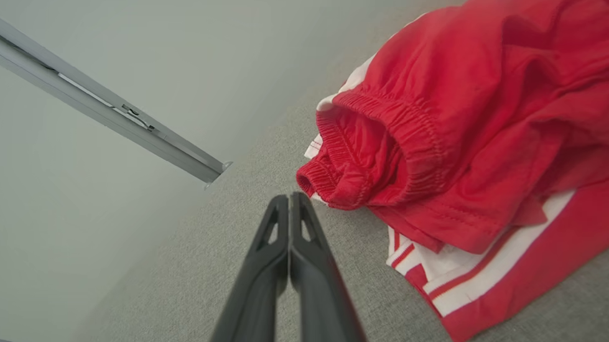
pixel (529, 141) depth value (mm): 136
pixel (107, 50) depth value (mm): 568
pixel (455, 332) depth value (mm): 147
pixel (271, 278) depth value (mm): 73
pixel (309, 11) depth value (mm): 612
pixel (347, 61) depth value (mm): 390
